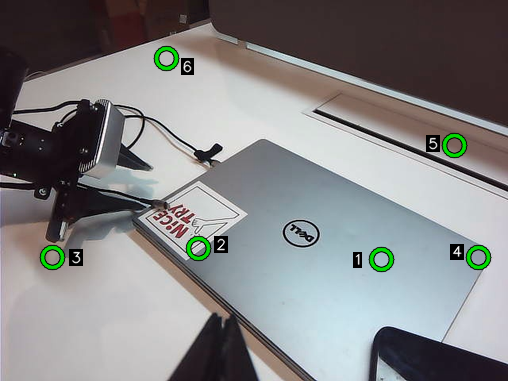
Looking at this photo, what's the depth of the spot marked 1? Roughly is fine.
37 centimeters

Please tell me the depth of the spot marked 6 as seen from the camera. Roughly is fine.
83 centimeters

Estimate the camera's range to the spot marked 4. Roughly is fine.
37 centimeters

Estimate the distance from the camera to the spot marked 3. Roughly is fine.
40 centimeters

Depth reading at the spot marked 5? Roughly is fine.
56 centimeters

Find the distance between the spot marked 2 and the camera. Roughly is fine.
38 centimeters

